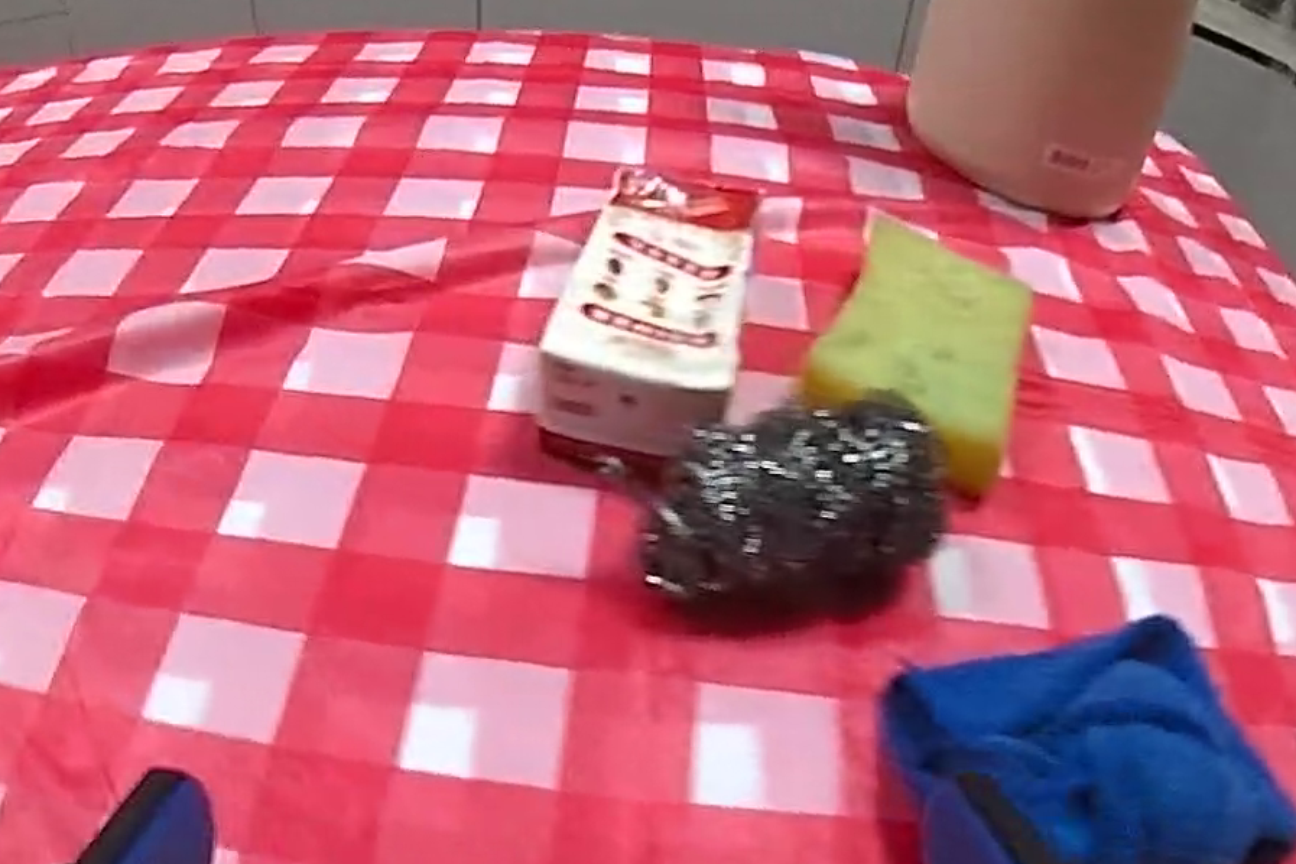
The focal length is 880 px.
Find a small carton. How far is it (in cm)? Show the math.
Pixel: (652, 327)
Endpoints: (553, 308), (740, 336)
Span in the image = √((740 − 553)² + (336 − 308)²) = 189 px
Actual span ≈ 5.0 cm
Depth = focal length × actual span / span in the image = 880 × 5.0 / 189 = 23.3 cm
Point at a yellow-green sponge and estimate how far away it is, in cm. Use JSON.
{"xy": [919, 341], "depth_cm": 24.7}
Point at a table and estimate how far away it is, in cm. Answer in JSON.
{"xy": [9, 442], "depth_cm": 23.9}
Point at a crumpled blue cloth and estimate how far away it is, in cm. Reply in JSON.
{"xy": [1093, 760], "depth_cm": 14.8}
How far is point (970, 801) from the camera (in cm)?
9.8
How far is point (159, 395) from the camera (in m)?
0.25
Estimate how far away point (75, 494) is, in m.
0.23
